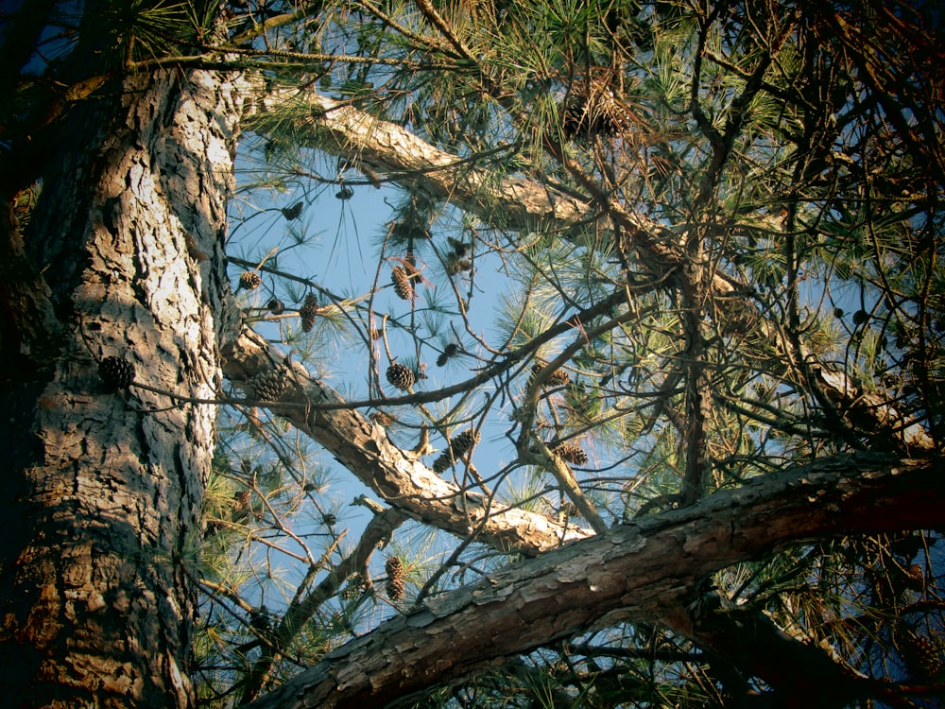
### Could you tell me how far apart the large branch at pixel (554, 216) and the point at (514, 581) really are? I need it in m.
0.87 m or so.

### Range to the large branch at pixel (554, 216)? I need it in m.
1.95 m from the camera.

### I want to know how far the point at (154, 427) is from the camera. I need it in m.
About 1.67 m.

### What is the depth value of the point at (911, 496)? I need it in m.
Depth: 1.45 m.

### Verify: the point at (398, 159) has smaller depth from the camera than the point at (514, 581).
nope

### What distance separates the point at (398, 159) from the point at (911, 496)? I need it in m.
That's roughly 1.67 m.

